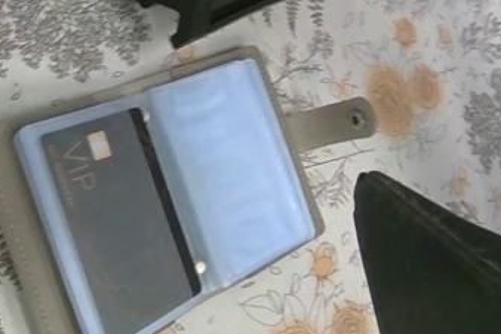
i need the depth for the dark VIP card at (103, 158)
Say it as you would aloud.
Ten inches.
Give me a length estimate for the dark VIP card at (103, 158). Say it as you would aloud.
Three inches.
